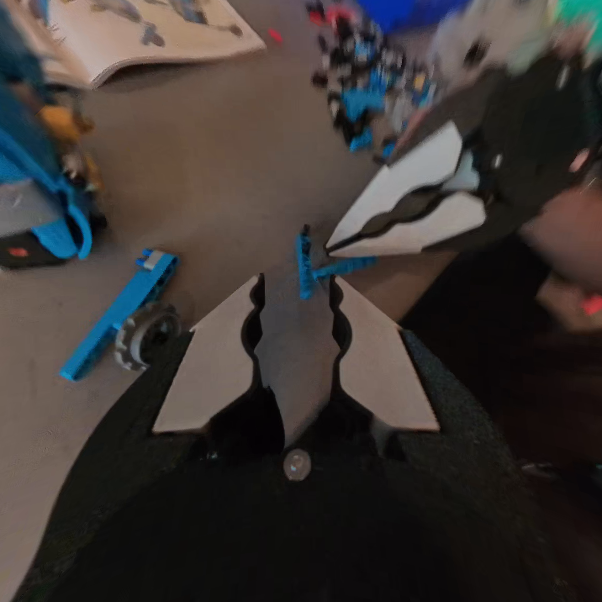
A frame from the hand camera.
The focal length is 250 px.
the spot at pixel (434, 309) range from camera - 23.5 centimetres.
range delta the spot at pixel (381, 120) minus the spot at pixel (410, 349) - 22.8 centimetres.
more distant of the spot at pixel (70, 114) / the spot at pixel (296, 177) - The spot at pixel (296, 177).
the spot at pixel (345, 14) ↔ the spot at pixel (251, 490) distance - 52.3 centimetres.
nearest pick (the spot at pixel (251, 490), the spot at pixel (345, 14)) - The spot at pixel (251, 490).
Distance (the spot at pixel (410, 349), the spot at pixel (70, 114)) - 16.0 centimetres.
